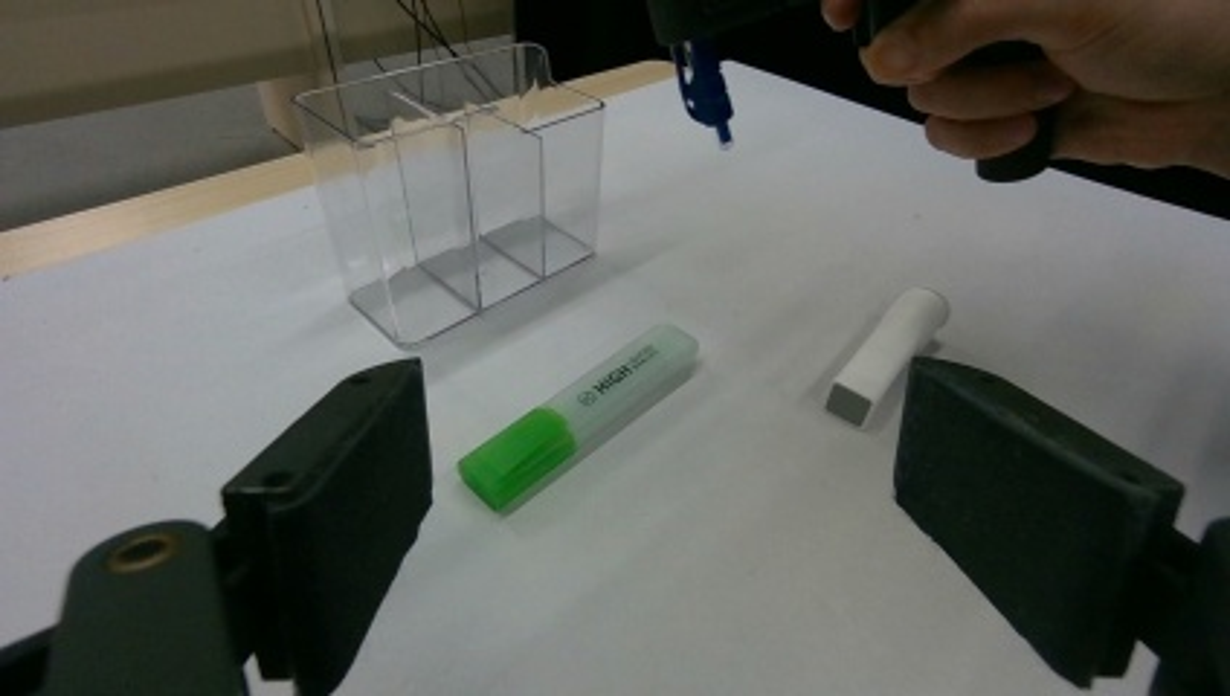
Along the viewing direction, how far away is the white stick? [mm] Roughly is fine.
In camera coordinates, the white stick has a depth of 276 millimeters.
Set the gripper width for the highlighter: how wide is it? [mm] Roughly is fine.
For the highlighter, the width is 27 millimeters.
